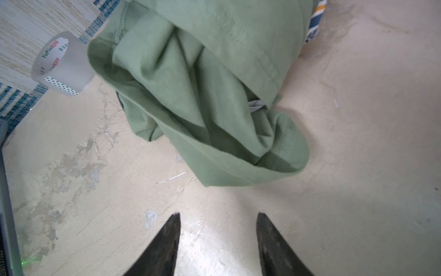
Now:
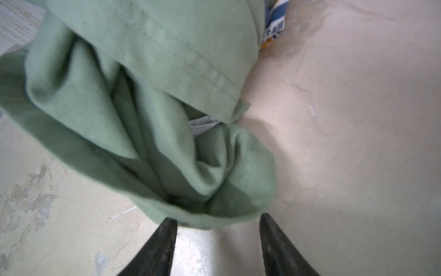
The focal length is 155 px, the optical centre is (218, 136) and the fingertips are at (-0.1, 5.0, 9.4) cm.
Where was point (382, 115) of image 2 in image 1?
[393, 110]
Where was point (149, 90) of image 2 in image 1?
[223, 76]
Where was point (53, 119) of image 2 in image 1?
[149, 94]
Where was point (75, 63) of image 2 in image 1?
[170, 51]
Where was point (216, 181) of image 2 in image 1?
[268, 146]
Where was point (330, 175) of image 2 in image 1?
[349, 153]
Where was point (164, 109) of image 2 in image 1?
[234, 90]
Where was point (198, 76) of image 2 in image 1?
[260, 68]
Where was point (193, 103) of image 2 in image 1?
[253, 88]
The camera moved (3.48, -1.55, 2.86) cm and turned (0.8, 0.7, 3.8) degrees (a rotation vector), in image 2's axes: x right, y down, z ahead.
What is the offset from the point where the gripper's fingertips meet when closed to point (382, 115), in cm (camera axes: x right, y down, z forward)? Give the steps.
Match in image 1: (393, 110)
Lens distortion: small, but non-square pixels can throw off triangulation
Depth: about 10.2 cm
Right of the camera = (x - centre x) * depth / focal length = (382 - 218) * 10.2 / 155 = 10.8 cm
Down from the camera = (y - centre y) * depth / focal length = (115 - 136) * 10.2 / 155 = -1.4 cm
Offset = (right, down, depth) - fingertips = (10.8, -1.4, 10.2) - (-0.1, 5.0, 9.4) = (10.9, -6.4, 0.8) cm
Between the fingers? no
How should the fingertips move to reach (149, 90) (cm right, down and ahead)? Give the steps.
Match in image 1: (223, 76)
Lens distortion: small
Without the rotation = (223, 76) rotated by (-0.8, -0.7, -3.8) degrees = (217, 78)
Shift in x = 217 - 149 = 68 px
Pixels from centre = 217 - 218 = -1 px
Depth = (focal length * move right - pixels from centre * move ahead) / shift = (155 * 3.48 - (-1) * 2.86) / 68 = (539.4 - (-2.86)) / 68 = 542.26 / 68 = 8.0 cm
Right of the camera: about -3.5 cm
Down from the camera: about -2.2 cm
Offset = (right, down, depth) - fingertips = (-3.5, -2.2, 8.0) - (-0.1, 5.0, 9.4) = (-3.4, -7.2, -1.4) cm
Between the fingers? no
